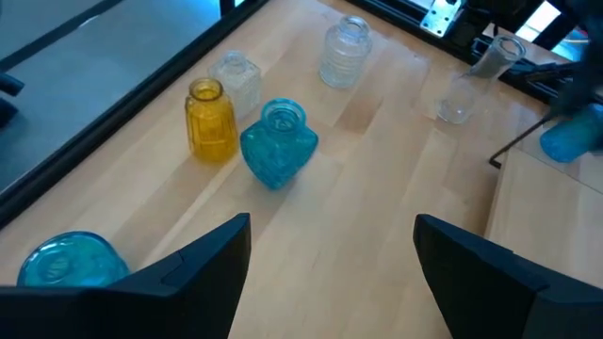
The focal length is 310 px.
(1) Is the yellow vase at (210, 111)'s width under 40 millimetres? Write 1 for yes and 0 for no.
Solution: 0
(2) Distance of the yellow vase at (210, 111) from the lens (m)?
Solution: Roughly 0.344 metres.
